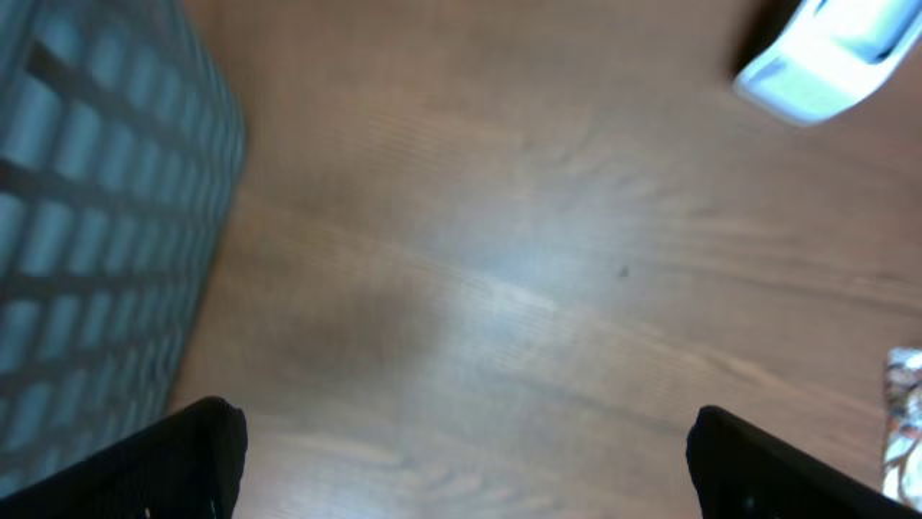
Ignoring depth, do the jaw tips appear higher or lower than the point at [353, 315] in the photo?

The jaw tips are lower in the photo.

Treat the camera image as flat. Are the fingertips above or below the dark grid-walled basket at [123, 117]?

The fingertips appear below the dark grid-walled basket at [123, 117] in the camera image.

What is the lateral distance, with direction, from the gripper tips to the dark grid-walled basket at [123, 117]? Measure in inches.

Should be 5.6 in left.

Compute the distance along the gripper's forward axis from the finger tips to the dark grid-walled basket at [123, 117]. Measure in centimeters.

Roughly 12.9 cm ahead of the tips.

